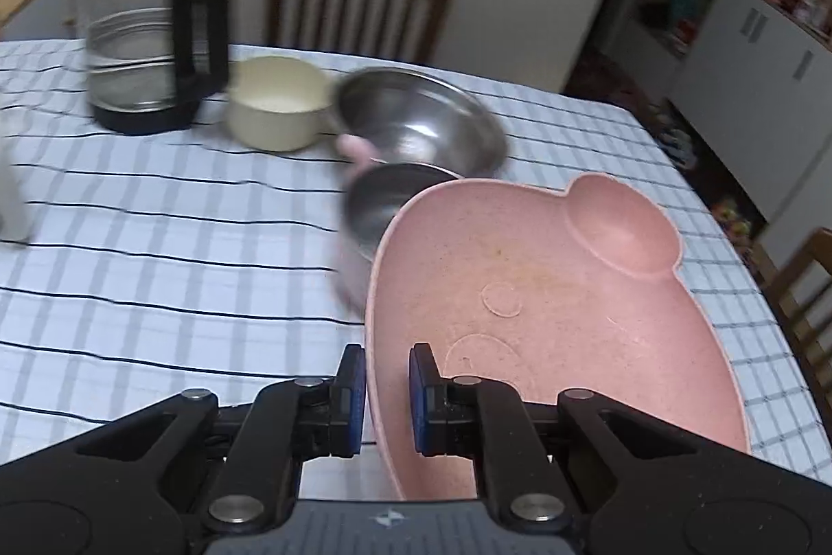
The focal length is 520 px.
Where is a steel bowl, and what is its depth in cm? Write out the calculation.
Position in the image: (414, 118)
Opposite edges: (333, 104), (505, 136)
Span in pixels = √((505 − 333)² + (136 − 104)²) = 175 px
Physical span ≈ 17.8 cm
Depth = focal length × physical span / span in pixels = 520 × 17.8 / 175 = 52.9 cm
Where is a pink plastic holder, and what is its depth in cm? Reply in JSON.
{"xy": [544, 292], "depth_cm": 19.5}
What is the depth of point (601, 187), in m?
0.208
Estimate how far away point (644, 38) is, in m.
2.636
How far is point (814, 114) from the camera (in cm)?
154.5
